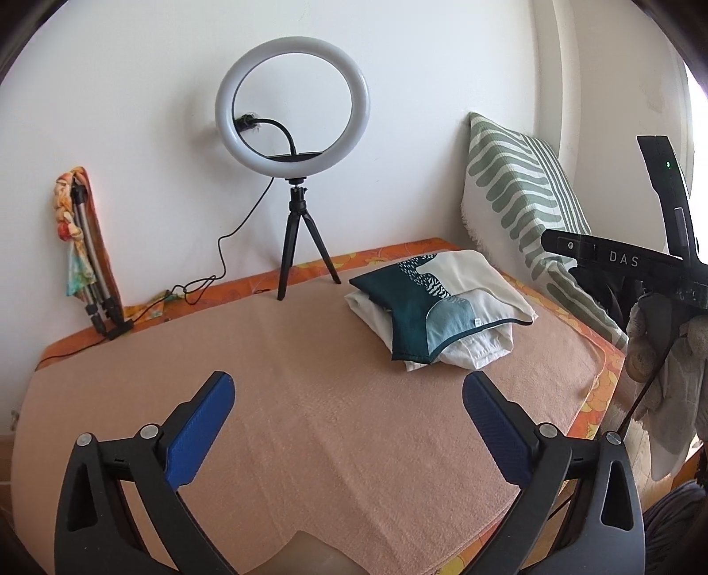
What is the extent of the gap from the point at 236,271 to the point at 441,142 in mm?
634

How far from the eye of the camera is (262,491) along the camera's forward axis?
21.1 centimetres

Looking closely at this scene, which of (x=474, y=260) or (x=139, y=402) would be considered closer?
(x=139, y=402)

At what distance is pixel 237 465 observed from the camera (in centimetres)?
23.3

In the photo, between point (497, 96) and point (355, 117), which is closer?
point (355, 117)

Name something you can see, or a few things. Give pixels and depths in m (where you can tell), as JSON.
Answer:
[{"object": "ring light", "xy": [292, 120]}, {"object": "little black tripod", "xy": [295, 203], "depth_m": 0.465}]

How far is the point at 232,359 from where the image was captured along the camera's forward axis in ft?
1.204

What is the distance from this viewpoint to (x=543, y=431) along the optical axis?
0.060 metres

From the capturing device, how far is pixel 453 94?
578 millimetres

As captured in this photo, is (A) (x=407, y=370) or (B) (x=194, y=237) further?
(B) (x=194, y=237)

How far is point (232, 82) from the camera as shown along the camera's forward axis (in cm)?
29.6

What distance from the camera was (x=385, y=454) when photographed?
0.257 meters

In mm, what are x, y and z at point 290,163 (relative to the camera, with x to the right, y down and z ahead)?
(-99, -219, 415)

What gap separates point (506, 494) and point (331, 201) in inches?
24.50

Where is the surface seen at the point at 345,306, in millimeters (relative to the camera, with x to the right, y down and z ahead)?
(-7, 23, 486)

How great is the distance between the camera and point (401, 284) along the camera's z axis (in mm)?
446

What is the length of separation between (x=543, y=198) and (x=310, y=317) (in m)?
0.772

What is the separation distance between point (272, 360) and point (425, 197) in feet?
1.973
